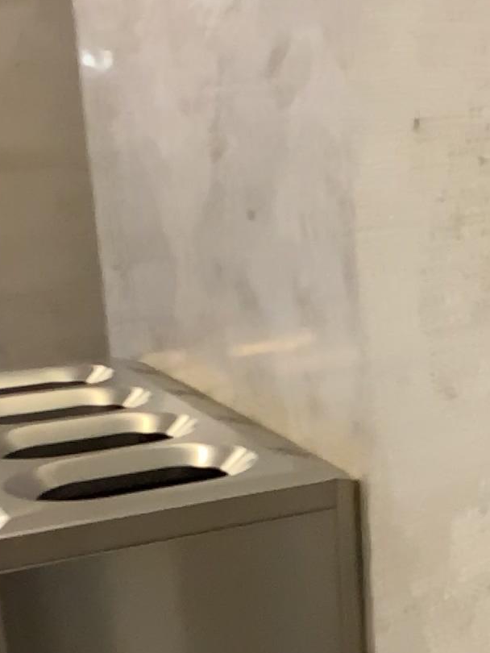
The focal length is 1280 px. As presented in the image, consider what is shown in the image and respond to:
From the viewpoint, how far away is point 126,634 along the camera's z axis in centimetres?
178

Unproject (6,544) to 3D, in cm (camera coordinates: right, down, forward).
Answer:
(-31, 29, 171)

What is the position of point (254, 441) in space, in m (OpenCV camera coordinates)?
(0.02, 0.20, 2.27)

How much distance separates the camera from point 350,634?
6.30ft

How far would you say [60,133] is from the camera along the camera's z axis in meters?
4.83

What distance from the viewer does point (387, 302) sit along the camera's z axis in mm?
1310

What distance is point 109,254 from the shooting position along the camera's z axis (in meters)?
2.99

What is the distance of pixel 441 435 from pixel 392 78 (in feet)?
1.13

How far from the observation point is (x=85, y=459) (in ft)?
6.69

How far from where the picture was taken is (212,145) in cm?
228

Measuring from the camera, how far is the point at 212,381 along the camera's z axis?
2432 millimetres

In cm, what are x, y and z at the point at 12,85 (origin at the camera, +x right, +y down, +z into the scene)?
(-82, -85, 478)

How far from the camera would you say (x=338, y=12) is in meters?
1.43
